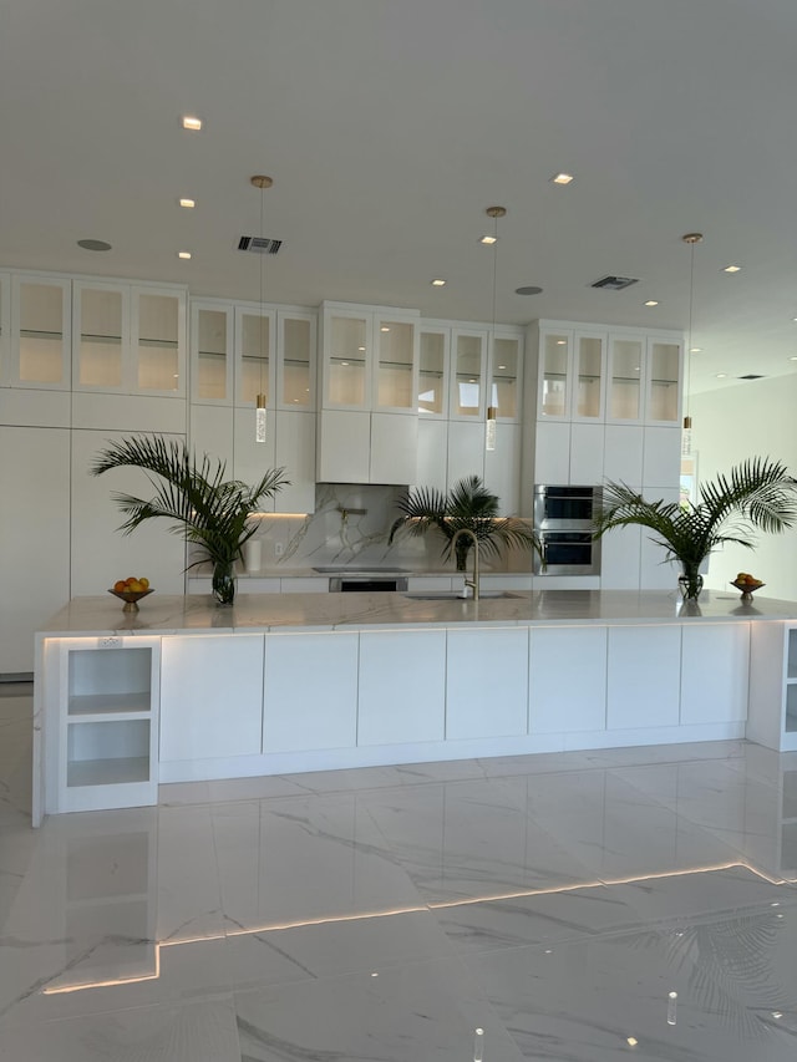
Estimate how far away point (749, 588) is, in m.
4.676
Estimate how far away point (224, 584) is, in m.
3.986
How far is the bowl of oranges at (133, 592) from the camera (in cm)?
363.9
